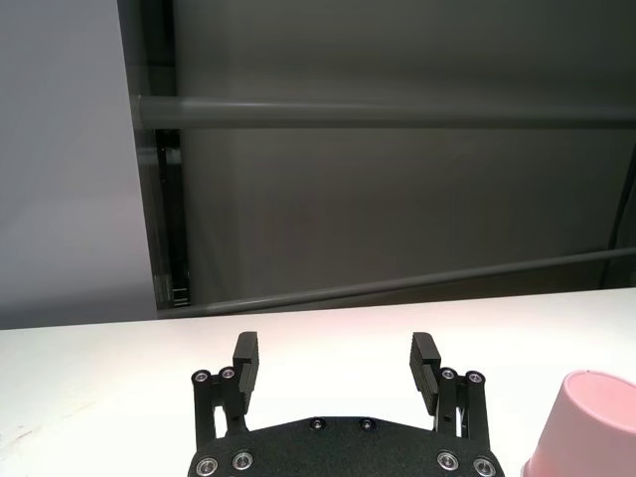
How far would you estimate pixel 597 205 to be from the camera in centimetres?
121.5

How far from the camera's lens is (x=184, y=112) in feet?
1.858

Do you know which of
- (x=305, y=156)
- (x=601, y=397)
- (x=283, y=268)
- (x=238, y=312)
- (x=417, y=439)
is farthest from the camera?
(x=283, y=268)

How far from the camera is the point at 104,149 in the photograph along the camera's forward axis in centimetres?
43.0

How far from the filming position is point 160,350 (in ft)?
1.299

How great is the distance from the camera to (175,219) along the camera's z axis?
2.827 ft

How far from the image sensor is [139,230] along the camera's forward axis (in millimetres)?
468

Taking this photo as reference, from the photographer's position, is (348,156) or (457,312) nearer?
(457,312)

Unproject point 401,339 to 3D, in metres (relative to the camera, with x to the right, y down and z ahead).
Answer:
(0.096, 0.111, 0.426)

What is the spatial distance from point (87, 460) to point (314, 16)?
81.3 cm

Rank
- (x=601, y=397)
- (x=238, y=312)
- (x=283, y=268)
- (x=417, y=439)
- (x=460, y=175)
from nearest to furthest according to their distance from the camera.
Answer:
(x=417, y=439), (x=601, y=397), (x=238, y=312), (x=283, y=268), (x=460, y=175)

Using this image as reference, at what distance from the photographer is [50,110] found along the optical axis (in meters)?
0.404

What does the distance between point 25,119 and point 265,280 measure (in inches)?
24.11

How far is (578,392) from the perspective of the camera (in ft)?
0.758

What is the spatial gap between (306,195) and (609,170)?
97.2 cm

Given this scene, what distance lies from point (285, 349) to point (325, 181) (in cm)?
55.9

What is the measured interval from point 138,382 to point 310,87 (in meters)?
0.675

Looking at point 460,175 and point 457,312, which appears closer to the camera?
point 457,312

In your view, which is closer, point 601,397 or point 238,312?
point 601,397

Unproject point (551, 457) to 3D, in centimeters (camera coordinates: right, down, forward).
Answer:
(13.9, 12.9, 22.7)

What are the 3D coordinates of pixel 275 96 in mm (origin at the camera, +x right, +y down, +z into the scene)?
(-82, -295, 814)

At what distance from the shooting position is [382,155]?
0.925m

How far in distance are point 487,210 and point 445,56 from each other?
0.428 metres
